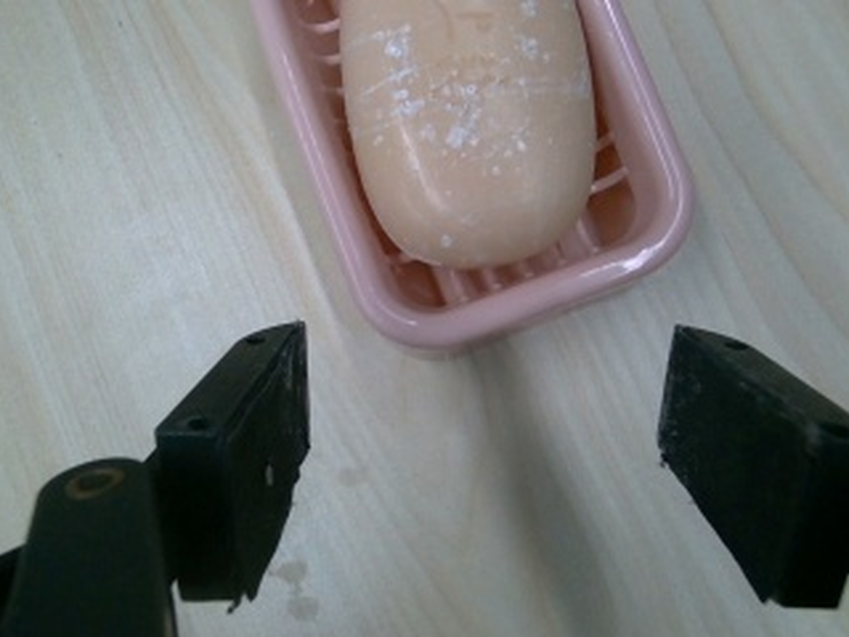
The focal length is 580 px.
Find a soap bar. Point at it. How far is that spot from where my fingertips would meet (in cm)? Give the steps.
Where the fingertips would meet: pixel (474, 351), depth ≈ 11.2 cm
Soap bar: pixel (465, 70), depth ≈ 12.7 cm
Ahead = object depth − fingertip depth = 12.7 − 11.2 = 1.5 cm
Right of the fingertips ≈ -0.1 cm
Down from the fingertips ≈ -6.1 cm
Straight-line distance = √(ahead² + right² + down²) = √(1.5² + (-0.1)² + (-6.1)²) = 6.3 cm
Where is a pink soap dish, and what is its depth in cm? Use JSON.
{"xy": [436, 306], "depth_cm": 14.1}
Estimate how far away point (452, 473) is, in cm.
16.3
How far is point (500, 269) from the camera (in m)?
0.14
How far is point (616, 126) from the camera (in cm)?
14.4
